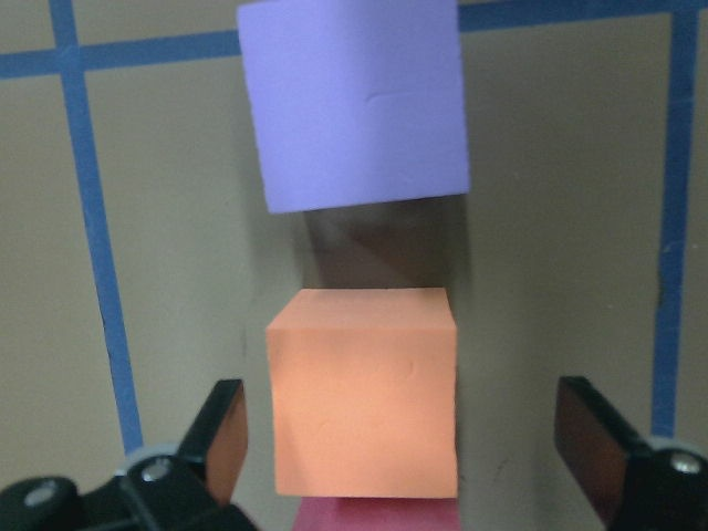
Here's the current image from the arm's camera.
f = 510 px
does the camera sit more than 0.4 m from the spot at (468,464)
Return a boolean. false
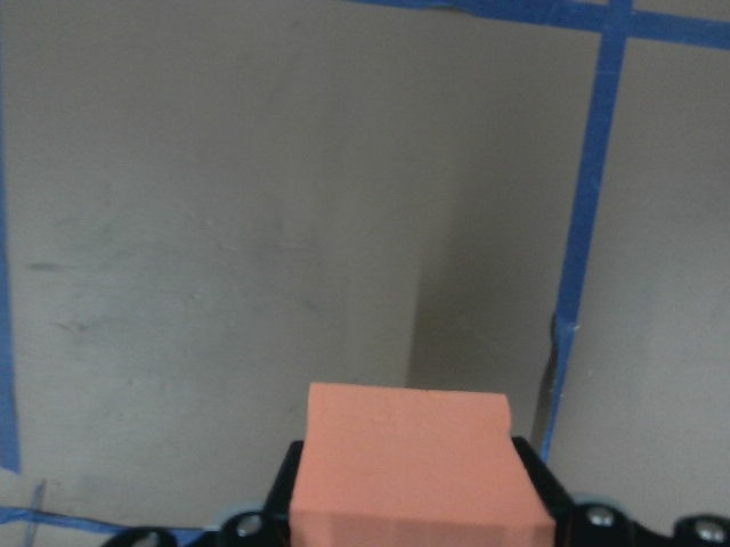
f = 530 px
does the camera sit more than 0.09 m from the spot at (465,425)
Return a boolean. true
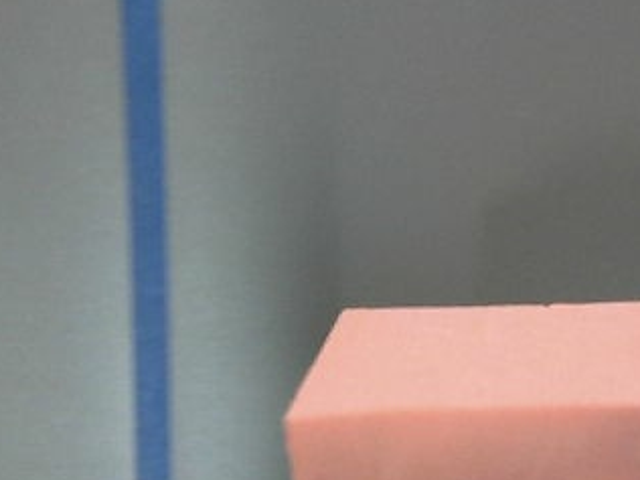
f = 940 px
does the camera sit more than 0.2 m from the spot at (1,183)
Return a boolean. true
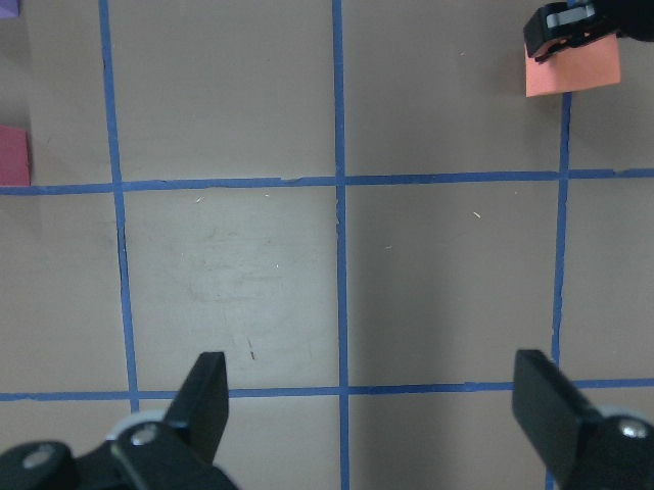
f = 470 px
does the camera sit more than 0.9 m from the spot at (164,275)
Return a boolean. false
